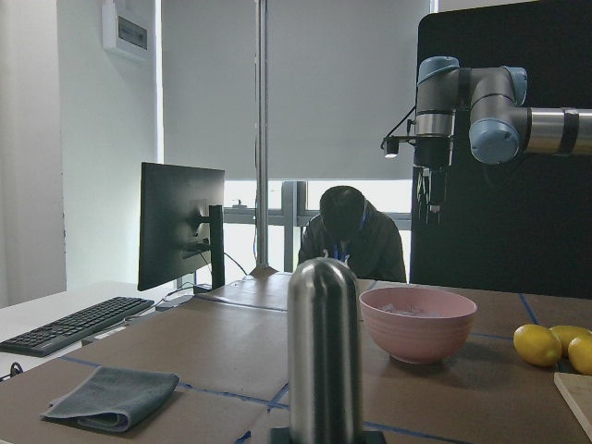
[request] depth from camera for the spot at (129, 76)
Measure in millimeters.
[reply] 2674 millimeters
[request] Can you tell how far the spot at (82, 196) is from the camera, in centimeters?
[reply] 236.3 centimeters
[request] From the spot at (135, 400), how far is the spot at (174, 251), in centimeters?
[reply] 66.8 centimeters
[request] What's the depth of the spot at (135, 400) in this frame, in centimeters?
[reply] 56.3 centimeters
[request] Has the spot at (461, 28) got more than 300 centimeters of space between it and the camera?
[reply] nope
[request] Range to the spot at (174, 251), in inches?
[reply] 47.2 inches
